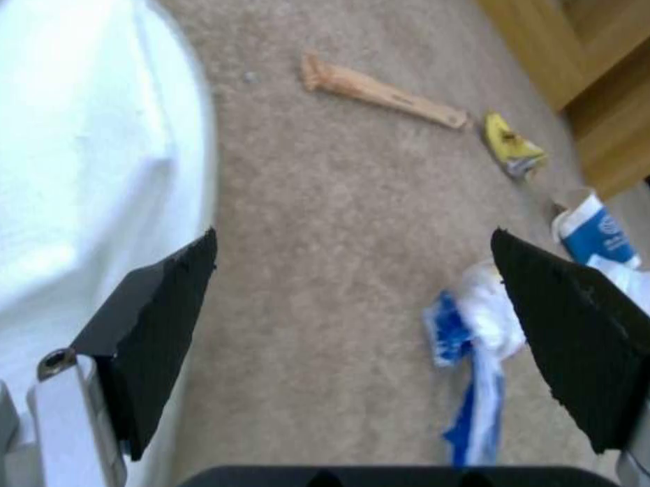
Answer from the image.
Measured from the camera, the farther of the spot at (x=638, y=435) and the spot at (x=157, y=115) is the spot at (x=157, y=115).
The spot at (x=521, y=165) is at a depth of 48 cm.
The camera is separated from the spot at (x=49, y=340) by 14 cm.
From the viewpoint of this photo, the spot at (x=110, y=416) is 7 cm away.
